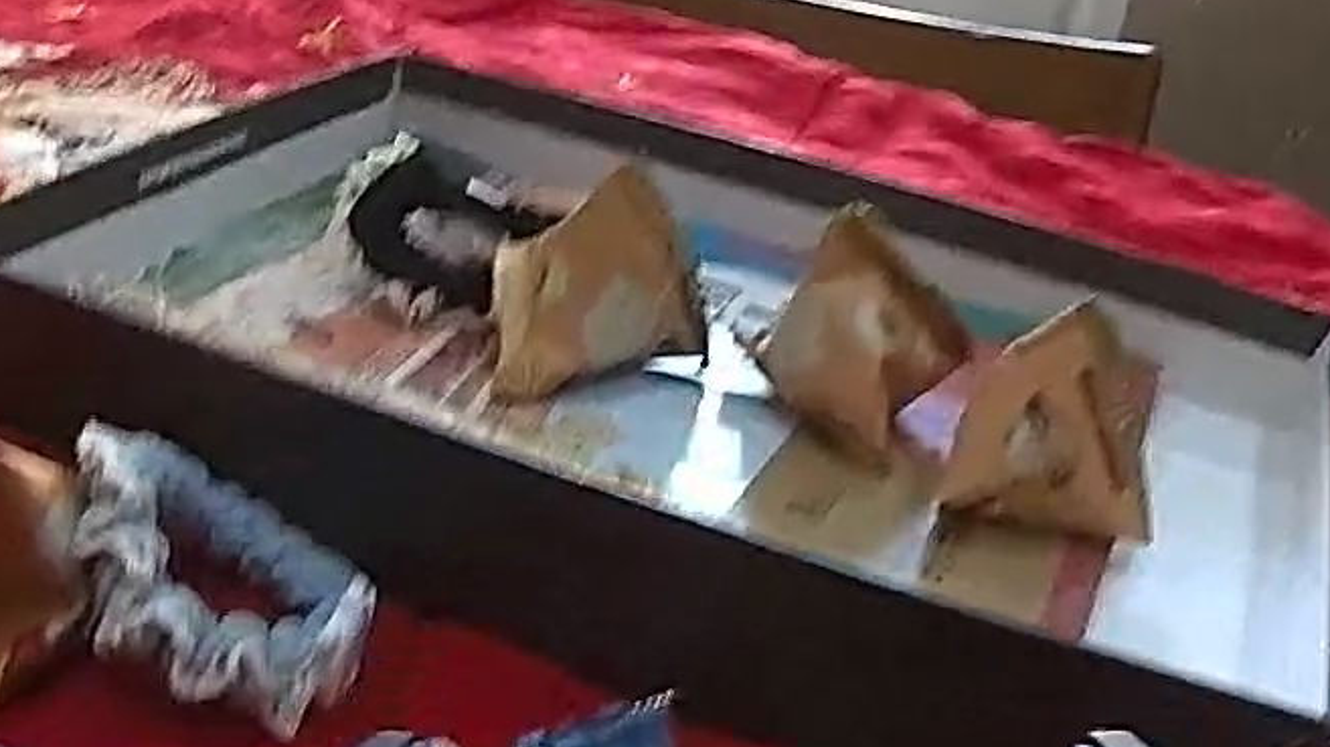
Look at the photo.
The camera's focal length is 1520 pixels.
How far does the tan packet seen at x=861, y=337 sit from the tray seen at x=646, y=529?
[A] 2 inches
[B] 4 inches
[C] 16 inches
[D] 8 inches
[B] 4 inches
